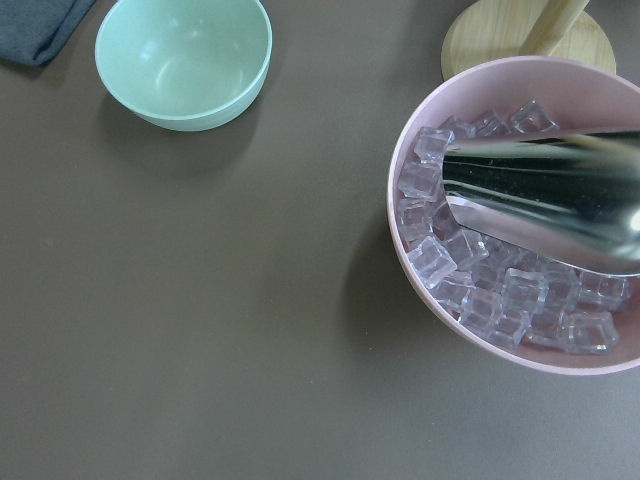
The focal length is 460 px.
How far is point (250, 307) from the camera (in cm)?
35.1
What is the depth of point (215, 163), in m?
0.38
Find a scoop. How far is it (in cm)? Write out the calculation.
Location: (558, 195)
Edges: (541, 136), (541, 254)
Span in the image = 254 - 136 = 118 px
Actual span ~ 7.5 cm
Depth = focal length * actual span / span in the image = 460 * 7.5 / 118 = 29.2 cm
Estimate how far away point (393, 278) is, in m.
0.36
